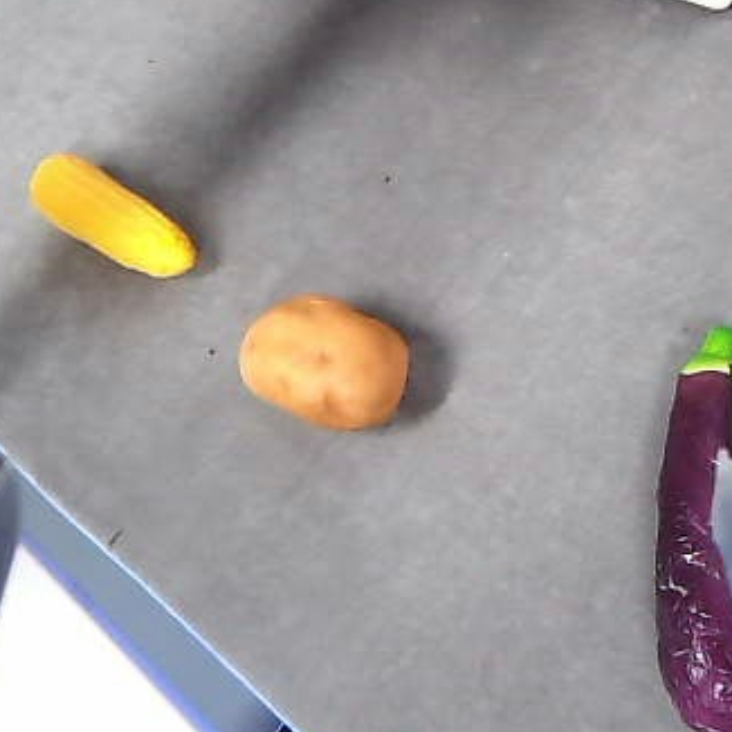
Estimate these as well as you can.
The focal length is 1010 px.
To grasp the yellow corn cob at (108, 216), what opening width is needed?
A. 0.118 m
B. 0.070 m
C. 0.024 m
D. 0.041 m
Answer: D
